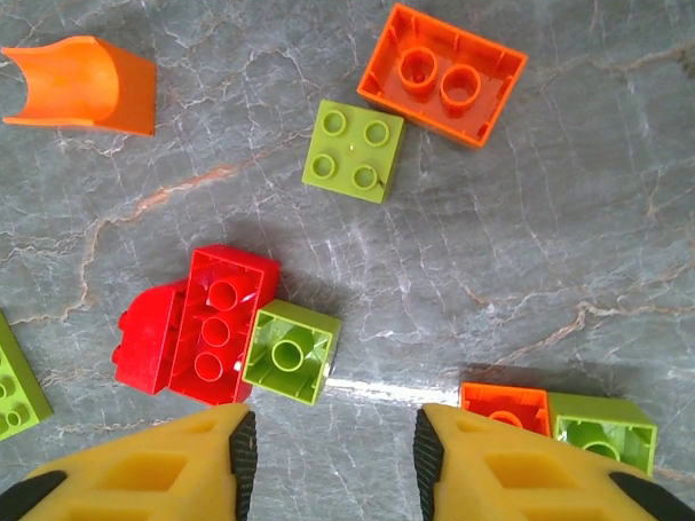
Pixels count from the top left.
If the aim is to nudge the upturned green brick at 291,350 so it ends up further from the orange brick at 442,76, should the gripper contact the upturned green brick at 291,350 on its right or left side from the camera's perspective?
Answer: right
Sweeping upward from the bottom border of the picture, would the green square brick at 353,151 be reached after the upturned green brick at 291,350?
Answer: yes
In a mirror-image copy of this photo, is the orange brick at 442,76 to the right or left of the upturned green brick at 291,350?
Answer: left
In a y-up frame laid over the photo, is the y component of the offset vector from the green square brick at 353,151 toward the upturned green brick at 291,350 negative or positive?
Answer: negative
